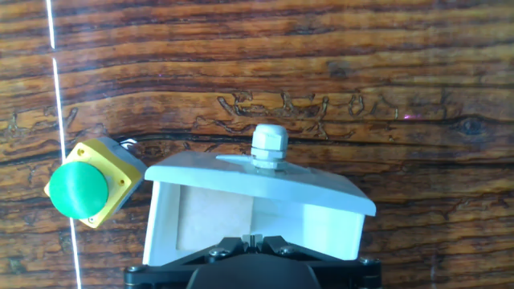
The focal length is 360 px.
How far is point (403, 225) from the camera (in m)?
0.452
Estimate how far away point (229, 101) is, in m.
0.442
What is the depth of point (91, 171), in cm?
36.8
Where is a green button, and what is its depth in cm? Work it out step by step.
Position in the image: (79, 189)
Edge pixels: (57, 169), (99, 211)
Span in pixels = sqrt((99 - 57)^2 + (211 - 169)^2) = 59 px
Actual span: about 5.8 cm
Distance = focal length * actual span / span in pixels = 360 * 5.8 / 59 = 35.4 cm
